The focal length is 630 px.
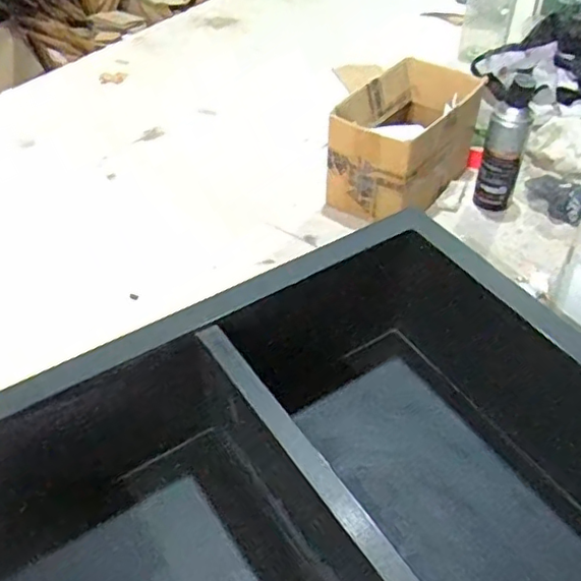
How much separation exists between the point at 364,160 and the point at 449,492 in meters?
0.46

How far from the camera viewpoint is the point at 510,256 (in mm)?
895

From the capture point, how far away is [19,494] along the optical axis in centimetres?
57.1

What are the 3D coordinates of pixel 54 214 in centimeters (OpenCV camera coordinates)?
(-34.6, -11.1, 95.9)

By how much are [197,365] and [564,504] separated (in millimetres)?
404

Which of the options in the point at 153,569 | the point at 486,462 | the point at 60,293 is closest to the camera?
the point at 153,569

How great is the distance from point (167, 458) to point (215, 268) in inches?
12.50

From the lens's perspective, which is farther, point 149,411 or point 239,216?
point 239,216

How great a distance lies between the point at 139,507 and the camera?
61.2cm

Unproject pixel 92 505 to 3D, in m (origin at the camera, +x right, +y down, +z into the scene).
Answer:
(-0.186, 0.203, 0.599)

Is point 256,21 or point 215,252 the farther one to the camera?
point 256,21

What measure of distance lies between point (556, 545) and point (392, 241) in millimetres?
347

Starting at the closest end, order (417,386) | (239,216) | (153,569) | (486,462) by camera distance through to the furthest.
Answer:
(153,569)
(486,462)
(417,386)
(239,216)

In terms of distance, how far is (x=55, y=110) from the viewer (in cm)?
114.8

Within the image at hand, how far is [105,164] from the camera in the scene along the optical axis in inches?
41.02

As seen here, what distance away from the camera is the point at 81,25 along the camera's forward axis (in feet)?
7.93

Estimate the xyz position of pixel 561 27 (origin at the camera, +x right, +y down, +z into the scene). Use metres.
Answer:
(0.446, -0.432, 1.030)

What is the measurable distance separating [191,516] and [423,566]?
0.747 feet

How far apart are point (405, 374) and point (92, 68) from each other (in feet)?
2.88

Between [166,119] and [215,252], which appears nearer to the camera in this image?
[215,252]

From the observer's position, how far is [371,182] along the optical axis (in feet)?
2.91

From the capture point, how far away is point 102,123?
114.3 centimetres

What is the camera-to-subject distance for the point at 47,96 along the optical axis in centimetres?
118.3
